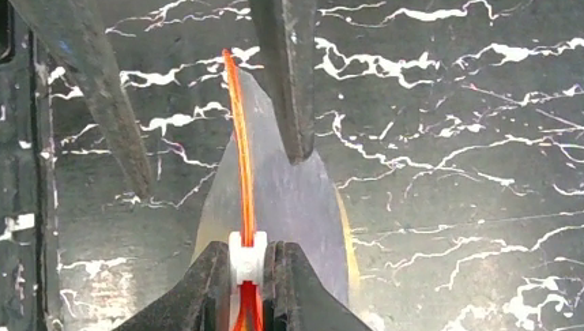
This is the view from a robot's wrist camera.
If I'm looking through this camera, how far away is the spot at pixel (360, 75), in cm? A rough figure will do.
Approximately 44 cm

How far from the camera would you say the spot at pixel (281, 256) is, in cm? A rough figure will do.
Approximately 13 cm

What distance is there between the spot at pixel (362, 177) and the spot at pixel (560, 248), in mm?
Approximately 152 mm

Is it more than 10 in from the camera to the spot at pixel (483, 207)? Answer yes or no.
Yes

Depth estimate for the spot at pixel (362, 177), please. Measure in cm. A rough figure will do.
Approximately 42 cm

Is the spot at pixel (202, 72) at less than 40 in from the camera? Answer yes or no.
Yes

